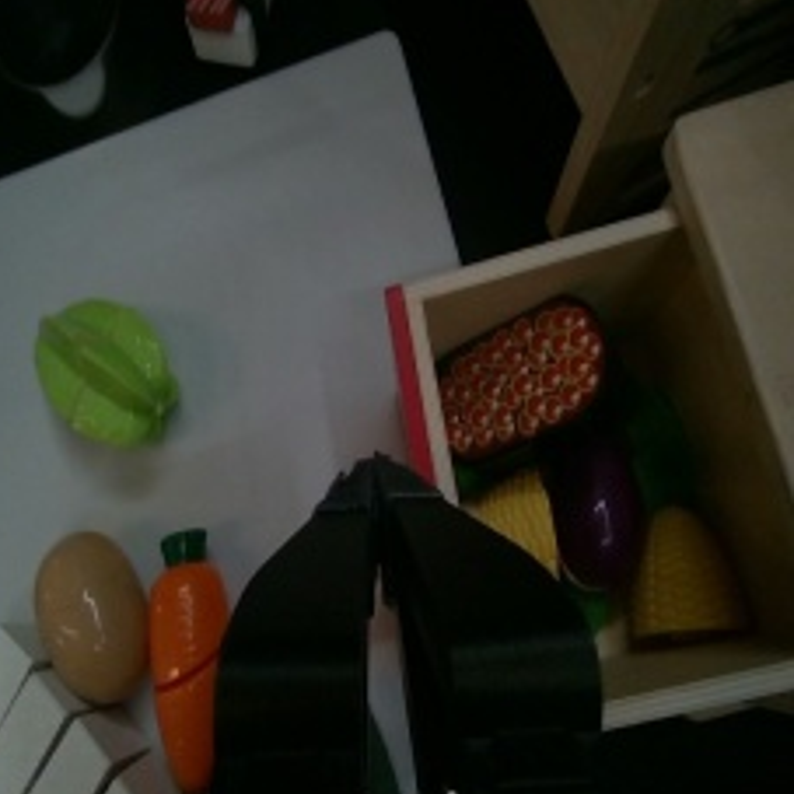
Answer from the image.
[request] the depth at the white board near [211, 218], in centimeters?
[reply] 30.4
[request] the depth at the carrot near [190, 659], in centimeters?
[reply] 22.7
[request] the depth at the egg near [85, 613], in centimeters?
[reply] 22.7
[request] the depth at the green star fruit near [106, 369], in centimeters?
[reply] 24.5
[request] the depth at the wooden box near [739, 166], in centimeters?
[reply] 16.7
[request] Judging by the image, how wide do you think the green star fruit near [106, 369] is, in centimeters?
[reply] 5.5
